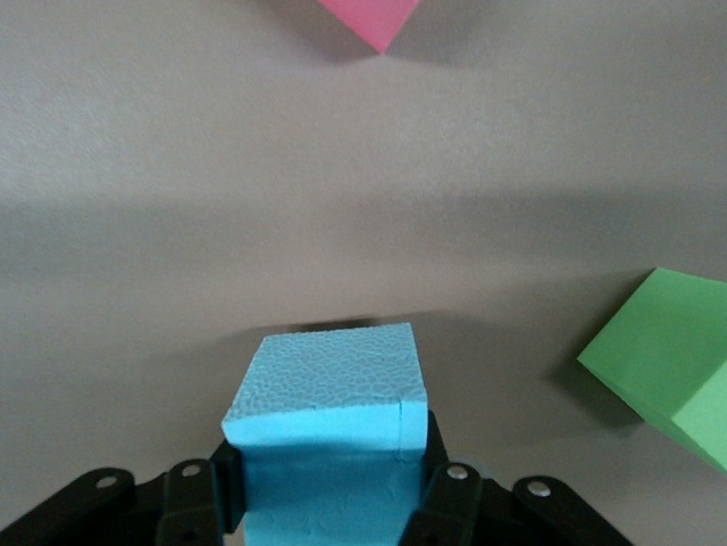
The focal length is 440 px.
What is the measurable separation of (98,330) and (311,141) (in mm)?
120

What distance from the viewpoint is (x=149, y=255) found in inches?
7.12

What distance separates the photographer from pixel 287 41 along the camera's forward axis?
0.560 feet

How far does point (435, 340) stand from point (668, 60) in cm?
16.1

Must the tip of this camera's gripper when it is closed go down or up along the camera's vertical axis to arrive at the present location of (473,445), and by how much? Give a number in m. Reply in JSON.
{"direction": "down", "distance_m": 0.022}

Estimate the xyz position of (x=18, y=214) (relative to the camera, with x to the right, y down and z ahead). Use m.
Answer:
(-0.137, -0.025, 0.171)

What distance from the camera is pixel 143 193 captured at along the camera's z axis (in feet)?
0.576

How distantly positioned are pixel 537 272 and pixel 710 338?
0.070m

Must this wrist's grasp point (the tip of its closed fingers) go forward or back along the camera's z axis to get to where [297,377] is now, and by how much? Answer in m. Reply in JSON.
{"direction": "back", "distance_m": 0.028}

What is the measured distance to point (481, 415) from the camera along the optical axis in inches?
8.56

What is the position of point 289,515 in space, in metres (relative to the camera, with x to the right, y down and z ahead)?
(-0.022, 0.067, 0.123)

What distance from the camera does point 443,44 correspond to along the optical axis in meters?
0.179

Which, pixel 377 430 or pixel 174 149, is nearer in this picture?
pixel 377 430

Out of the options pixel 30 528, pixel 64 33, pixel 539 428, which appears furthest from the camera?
pixel 539 428

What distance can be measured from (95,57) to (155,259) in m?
0.078

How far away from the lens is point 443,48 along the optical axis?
0.179 meters

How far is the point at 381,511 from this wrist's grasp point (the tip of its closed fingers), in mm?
44

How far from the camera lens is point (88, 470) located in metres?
0.197

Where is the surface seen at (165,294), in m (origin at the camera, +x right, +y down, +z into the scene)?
(-0.085, 0.007, 0.185)

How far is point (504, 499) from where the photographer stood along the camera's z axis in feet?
0.363

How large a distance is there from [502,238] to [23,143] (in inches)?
7.80

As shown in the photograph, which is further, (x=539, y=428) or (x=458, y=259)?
(x=539, y=428)

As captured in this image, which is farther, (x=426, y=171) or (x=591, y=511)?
(x=426, y=171)

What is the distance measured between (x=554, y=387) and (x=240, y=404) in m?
0.162

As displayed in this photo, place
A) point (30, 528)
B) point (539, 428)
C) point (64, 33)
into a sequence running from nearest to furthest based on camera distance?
point (30, 528) < point (64, 33) < point (539, 428)

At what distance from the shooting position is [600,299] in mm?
213

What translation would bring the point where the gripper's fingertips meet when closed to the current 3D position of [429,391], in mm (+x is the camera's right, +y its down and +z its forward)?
(40, -8, 47)
